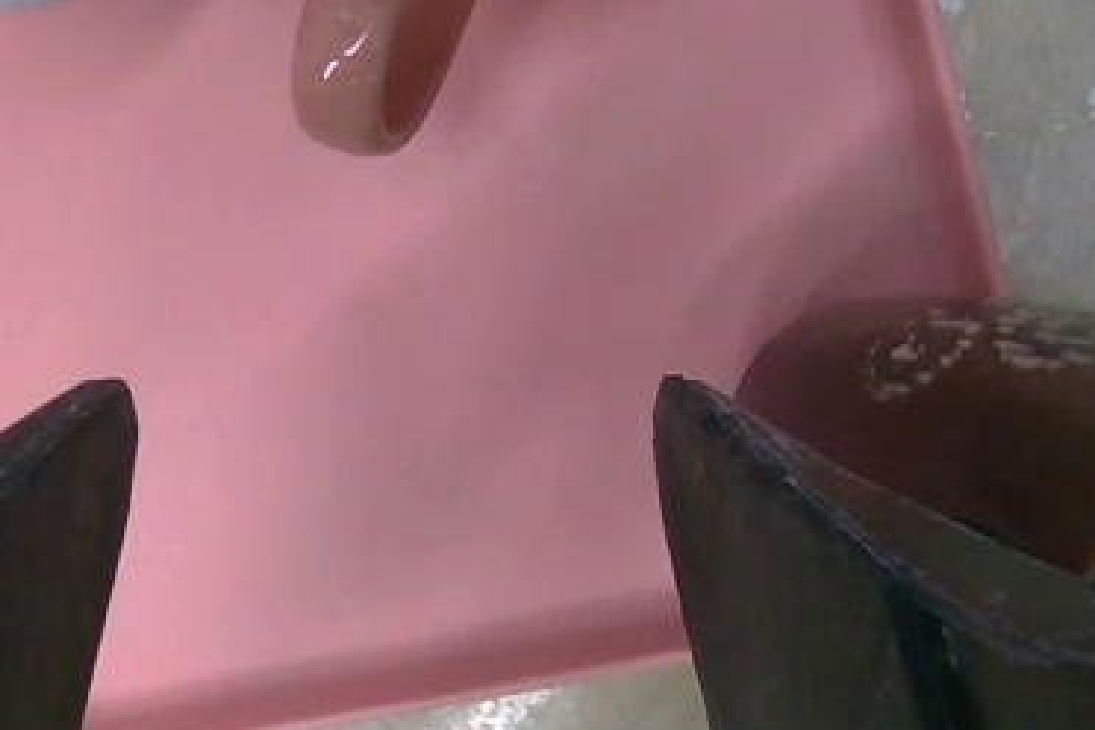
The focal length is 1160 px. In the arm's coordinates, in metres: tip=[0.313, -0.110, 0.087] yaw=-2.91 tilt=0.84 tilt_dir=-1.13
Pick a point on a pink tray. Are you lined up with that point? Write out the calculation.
Pink tray: at (398, 360)
Where the gripper would land if it went straight down: (479, 339)
Offset right in the picture ≈ -0.015 m
Offset up in the picture ≈ -0.005 m
Picture right, in the arm's axes = (cos(yaw), sin(yaw)) = (cos(-2.91), sin(-2.91)) = (-0.973, -0.230)
Picture up, in the arm's axes = (-sin(yaw), cos(yaw)) = (0.230, -0.973)
Move = offset right · picture right + offset up · picture up = -0.015 · (-0.973, -0.230) + (-0.005) · (0.230, -0.973) = (0.013, 0.008) m
Goal = tip + move = (0.313, -0.110) + (0.013, 0.008) = (0.326, -0.102) m
Distance to move = √(0.013² + 0.008²) = 0.015 m
Lined up (within 0.02 m)? 0.015 < 0.02, so yes
